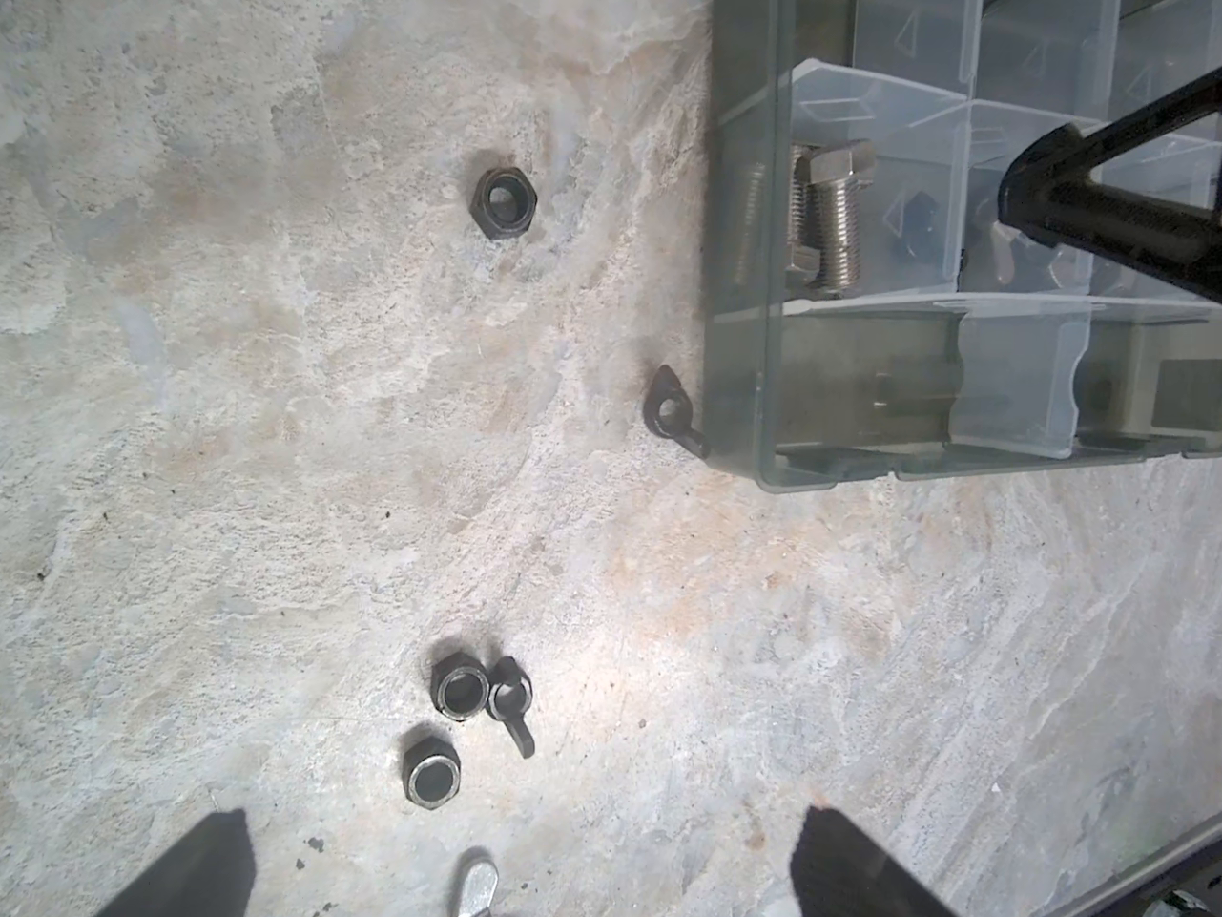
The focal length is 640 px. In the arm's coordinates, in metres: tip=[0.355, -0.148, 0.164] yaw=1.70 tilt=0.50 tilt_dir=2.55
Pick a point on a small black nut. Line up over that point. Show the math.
Small black nut: at (431, 762)
Where the gripper would land: (376, 580)
Offset right in the picture ≈ 0.019 m
Offset up in the picture ≈ -0.067 m
Picture right, in the arm's axes = (cos(yaw), sin(yaw)) = (cos(1.70), sin(1.70)) = (-0.129, 0.992)
Picture up, in the arm's axes = (-sin(yaw), cos(yaw)) = (-0.992, -0.129)
Move = offset right × picture right + offset up × picture up = 0.019 × (-0.129, 0.992) + (-0.067) × (-0.992, -0.129) = (0.064, 0.027) m
Goal = tip + move = (0.355, -0.148) + (0.064, 0.027) = (0.419, -0.121) m
Distance to move = √(0.064² + 0.027²) = 0.069 m
Lined up before the move (within 0.02 m)? 0.069 ≥ 0.02, so no
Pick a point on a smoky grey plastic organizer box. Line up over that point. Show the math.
Smoky grey plastic organizer box: at (927, 23)
Where the gripper would land: (376, 580)
Offset right in the picture ≈ 0.207 m
Offset up in the picture ≈ 0.196 m
Picture right, in the arm's axes = (cos(yaw), sin(yaw)) = (cos(1.70), sin(1.70)) = (-0.129, 0.992)
Picture up, in the arm's axes = (-sin(yaw), cos(yaw)) = (-0.992, -0.129)
Move = offset right × picture right + offset up × picture up = 0.207 × (-0.129, 0.992) + 0.196 × (-0.992, -0.129) = (-0.221, 0.180) m
Goal = tip + move = (0.355, -0.148) + (-0.221, 0.180) = (0.134, 0.032) m
Distance to move = √((-0.221)² + 0.180²) = 0.285 m
Lined up before the move (within 0.02 m)? 0.285 ≥ 0.02, so no
